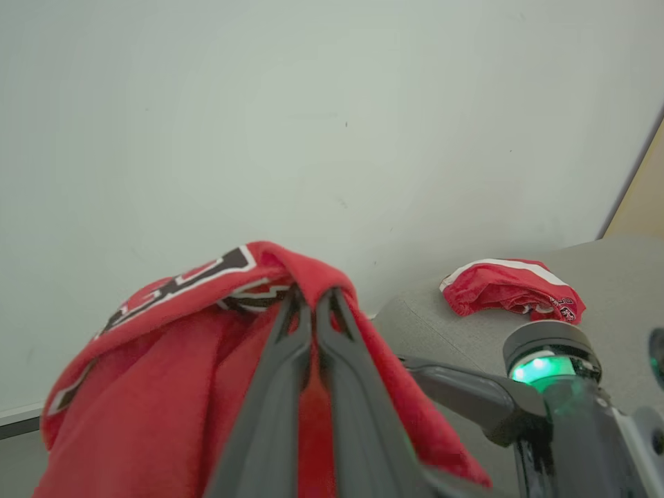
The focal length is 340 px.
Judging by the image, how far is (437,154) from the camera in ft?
2.833

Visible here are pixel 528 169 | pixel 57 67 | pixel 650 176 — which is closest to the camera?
pixel 57 67

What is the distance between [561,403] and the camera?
130 millimetres

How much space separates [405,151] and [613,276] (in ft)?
1.665

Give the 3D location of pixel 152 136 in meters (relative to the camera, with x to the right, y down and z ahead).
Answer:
(-0.287, -0.181, 0.523)

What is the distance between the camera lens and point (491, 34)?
0.786 meters

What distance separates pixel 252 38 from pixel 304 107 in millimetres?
143

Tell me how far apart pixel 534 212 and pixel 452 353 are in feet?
2.920

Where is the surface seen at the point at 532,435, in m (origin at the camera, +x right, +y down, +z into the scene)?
(0.078, 0.072, 0.130)

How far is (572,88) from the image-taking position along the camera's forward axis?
3.350ft

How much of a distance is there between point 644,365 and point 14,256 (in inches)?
38.22

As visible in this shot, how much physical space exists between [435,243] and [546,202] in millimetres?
517

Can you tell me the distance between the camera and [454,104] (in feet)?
2.698

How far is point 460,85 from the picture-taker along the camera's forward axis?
31.70 inches

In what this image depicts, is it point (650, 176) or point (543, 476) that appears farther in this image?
point (650, 176)

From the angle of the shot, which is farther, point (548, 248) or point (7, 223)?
point (548, 248)

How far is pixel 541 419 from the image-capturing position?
127 mm

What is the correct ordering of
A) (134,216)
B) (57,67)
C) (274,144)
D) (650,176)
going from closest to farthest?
(57,67)
(134,216)
(274,144)
(650,176)

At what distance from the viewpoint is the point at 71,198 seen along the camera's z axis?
49.6cm

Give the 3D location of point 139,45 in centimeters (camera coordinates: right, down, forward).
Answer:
(-27.5, -29.3, 46.5)

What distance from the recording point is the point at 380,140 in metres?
0.757

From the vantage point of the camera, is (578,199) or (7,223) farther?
(578,199)

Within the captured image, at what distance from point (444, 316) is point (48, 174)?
676mm
